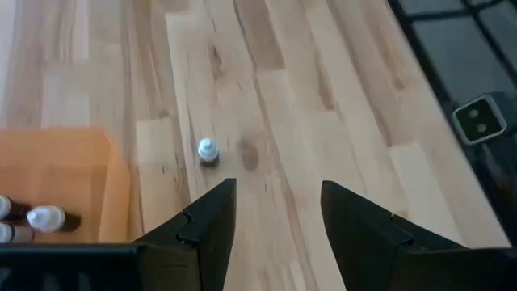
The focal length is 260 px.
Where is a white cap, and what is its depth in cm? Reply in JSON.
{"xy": [45, 217], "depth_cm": 19.2}
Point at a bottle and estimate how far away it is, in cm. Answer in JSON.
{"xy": [17, 234], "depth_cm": 20.6}
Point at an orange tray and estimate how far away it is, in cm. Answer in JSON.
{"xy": [63, 168], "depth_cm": 24.1}
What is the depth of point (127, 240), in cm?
23.1
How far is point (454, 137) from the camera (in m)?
0.314
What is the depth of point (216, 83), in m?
0.300
